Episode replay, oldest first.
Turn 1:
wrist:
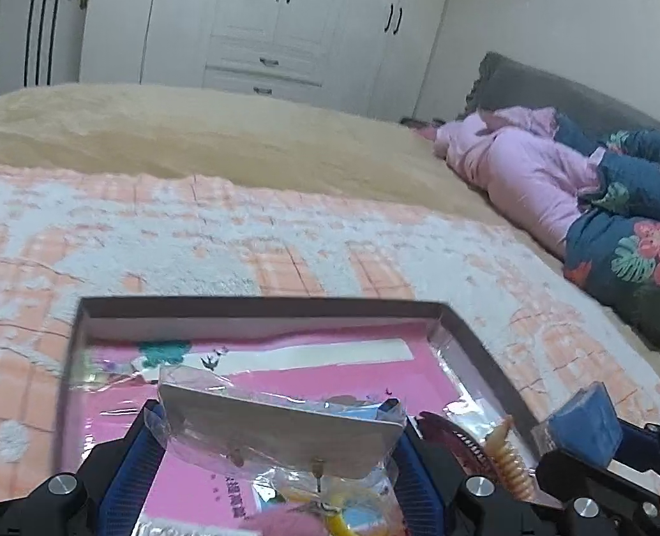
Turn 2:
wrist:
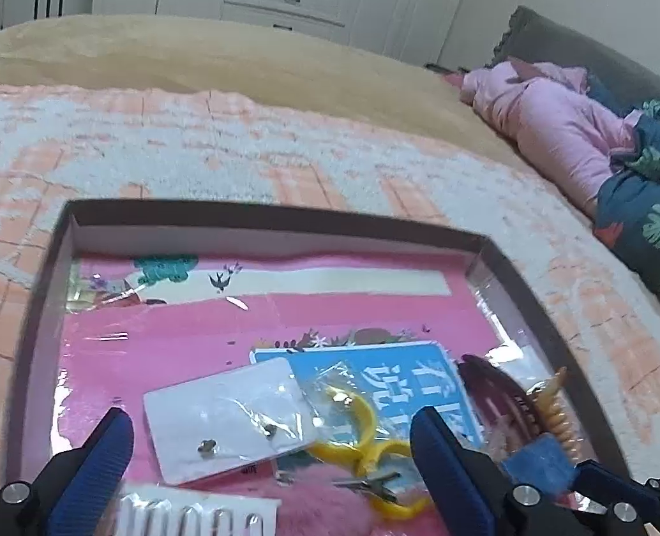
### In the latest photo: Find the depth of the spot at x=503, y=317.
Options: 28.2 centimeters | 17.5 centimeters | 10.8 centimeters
28.2 centimeters

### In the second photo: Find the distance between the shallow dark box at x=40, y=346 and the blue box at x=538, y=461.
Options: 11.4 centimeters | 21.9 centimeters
21.9 centimeters

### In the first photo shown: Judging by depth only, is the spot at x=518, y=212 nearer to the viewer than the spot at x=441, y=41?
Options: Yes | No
Yes

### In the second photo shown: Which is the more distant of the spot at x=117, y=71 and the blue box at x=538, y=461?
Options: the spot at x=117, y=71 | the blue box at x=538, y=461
the spot at x=117, y=71

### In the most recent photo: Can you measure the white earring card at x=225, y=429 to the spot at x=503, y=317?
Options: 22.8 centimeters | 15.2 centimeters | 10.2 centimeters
22.8 centimeters

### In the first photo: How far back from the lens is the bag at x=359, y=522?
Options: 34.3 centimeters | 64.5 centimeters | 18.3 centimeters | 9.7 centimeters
18.3 centimeters

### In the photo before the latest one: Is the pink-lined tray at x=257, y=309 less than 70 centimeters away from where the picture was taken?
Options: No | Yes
Yes

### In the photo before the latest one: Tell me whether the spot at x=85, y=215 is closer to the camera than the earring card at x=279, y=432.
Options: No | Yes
No

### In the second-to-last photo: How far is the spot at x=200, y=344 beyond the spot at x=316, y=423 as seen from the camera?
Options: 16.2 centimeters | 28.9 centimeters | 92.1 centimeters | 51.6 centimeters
16.2 centimeters

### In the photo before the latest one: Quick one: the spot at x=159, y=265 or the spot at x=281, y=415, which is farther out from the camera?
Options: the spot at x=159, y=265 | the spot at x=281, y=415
the spot at x=159, y=265

